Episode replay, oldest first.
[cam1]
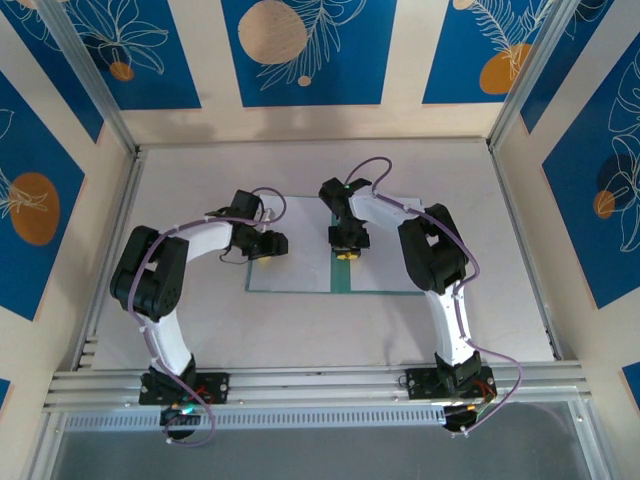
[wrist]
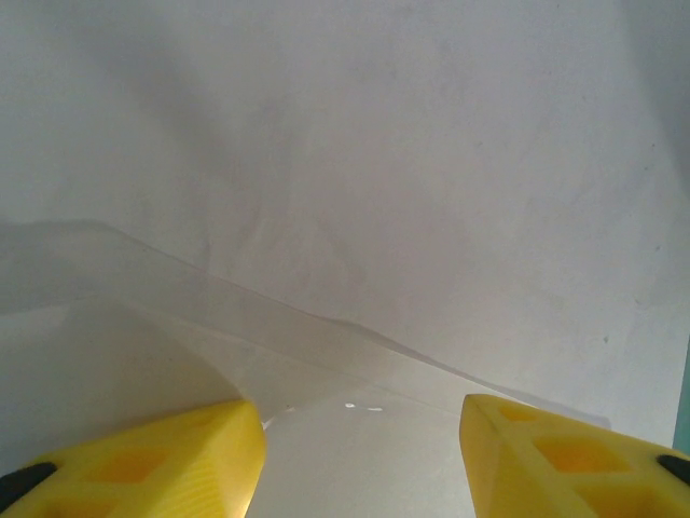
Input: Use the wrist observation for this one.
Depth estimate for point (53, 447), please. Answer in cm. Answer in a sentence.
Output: Point (53, 447) sits 7.1 centimetres from the camera.
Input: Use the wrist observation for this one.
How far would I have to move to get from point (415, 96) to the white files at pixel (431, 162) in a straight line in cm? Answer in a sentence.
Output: The white files at pixel (431, 162) lies at a distance from point (415, 96) of about 1.5 centimetres.
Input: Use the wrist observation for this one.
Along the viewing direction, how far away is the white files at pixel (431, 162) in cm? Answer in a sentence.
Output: The z-distance from the camera to the white files at pixel (431, 162) is 9.5 centimetres.
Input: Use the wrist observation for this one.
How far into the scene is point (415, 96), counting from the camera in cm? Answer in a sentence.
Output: Measured from the camera, point (415, 96) is 9.0 centimetres away.
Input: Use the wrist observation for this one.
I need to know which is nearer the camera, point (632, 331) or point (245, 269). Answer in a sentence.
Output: Of point (632, 331) and point (245, 269), the one in front from the camera's view is point (245, 269).
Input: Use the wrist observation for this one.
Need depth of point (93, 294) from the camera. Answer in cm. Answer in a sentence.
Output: The distance between the lens and point (93, 294) is 7.0 centimetres.
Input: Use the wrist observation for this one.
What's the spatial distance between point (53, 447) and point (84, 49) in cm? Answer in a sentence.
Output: The 3D distance between point (53, 447) and point (84, 49) comes to 6.5 centimetres.
